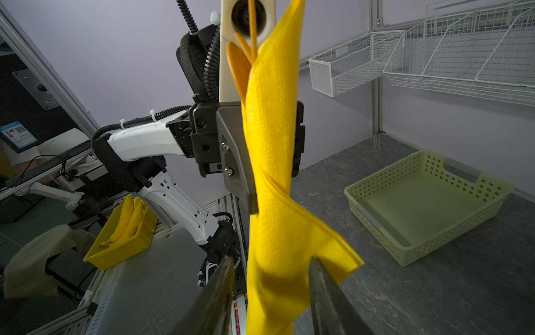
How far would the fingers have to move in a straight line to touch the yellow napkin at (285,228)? Approx. 0.9 inches.
